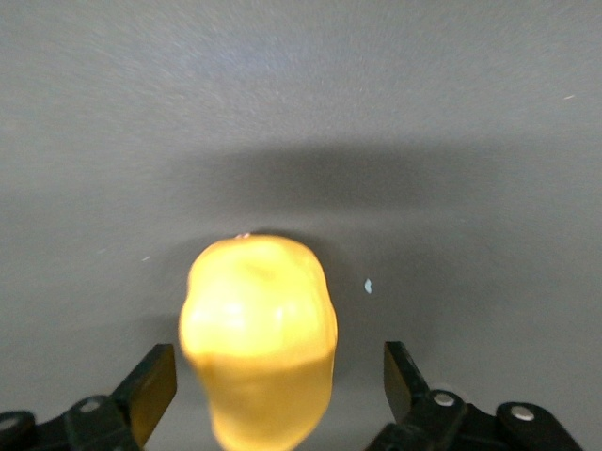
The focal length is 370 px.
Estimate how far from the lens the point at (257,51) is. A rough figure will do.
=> The point at (257,51) sits about 15 centimeters away.
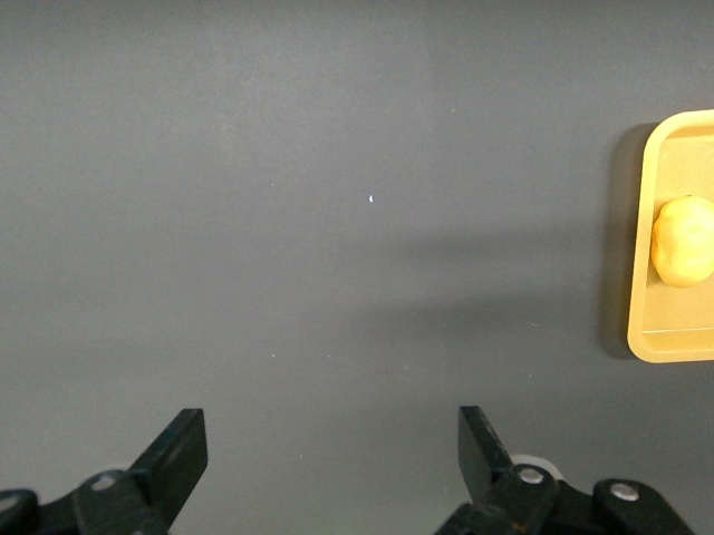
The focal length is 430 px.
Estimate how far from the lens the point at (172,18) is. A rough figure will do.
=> The point at (172,18) sits about 43 centimeters away.
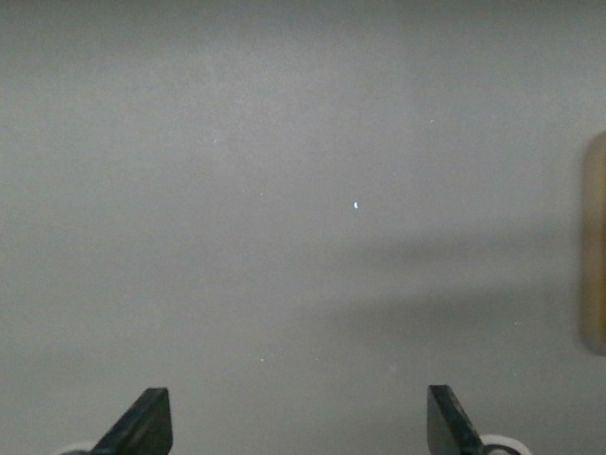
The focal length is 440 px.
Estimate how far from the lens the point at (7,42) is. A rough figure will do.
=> The point at (7,42) sits about 51 centimeters away.
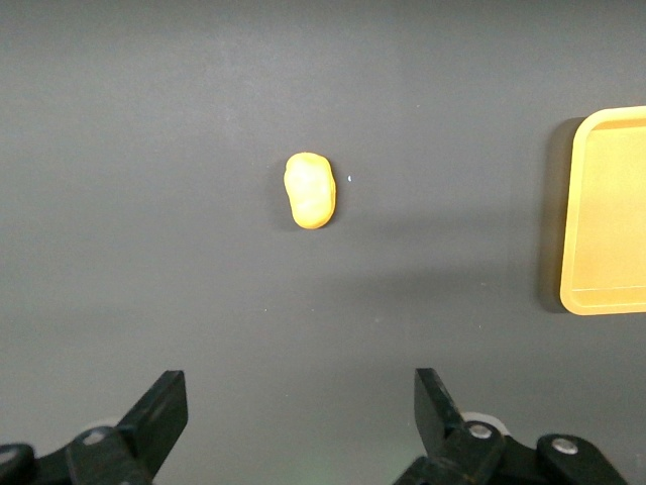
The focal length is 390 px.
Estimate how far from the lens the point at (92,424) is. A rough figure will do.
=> The point at (92,424) sits about 63 centimeters away.
